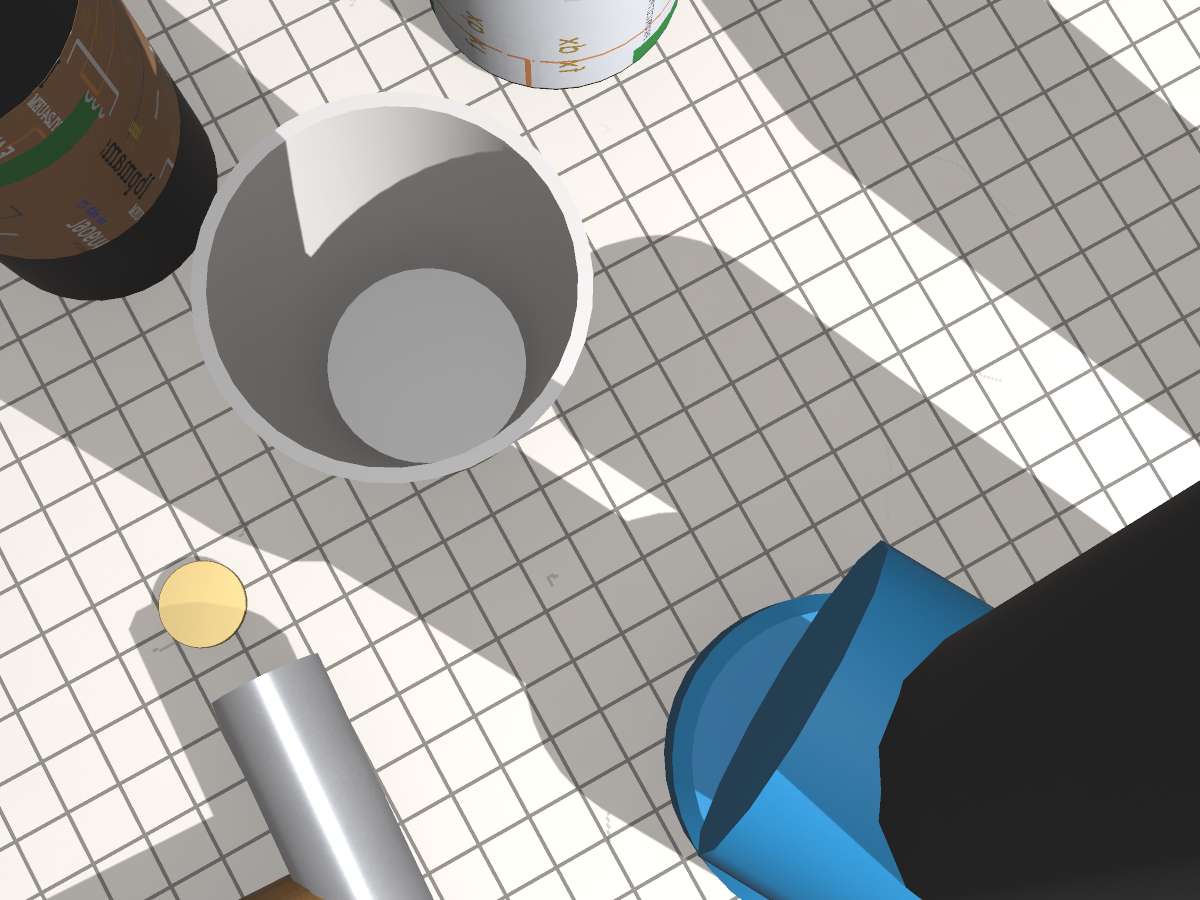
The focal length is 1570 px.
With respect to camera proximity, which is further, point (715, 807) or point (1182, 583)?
point (715, 807)

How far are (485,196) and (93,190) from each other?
0.08m

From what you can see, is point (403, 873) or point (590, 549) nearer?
point (403, 873)

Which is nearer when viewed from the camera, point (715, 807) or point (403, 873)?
point (715, 807)

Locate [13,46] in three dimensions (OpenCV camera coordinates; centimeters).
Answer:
(-9.8, -6.8, 26.2)

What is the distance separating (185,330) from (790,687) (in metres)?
0.20

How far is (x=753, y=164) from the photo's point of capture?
0.40 meters

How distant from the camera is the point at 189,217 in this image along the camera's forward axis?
0.38 m

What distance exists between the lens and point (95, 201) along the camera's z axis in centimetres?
32.8

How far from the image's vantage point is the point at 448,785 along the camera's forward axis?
0.38 meters

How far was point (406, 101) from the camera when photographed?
310mm

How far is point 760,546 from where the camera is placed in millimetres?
385

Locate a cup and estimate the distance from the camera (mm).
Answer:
(392, 287), 387 mm

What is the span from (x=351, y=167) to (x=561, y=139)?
3.23 inches

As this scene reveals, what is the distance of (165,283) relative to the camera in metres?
0.39

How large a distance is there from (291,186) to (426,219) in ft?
0.14

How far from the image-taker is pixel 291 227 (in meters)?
0.34

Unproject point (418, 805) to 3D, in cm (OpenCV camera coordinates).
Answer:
(-4.3, 8.5, 37.4)
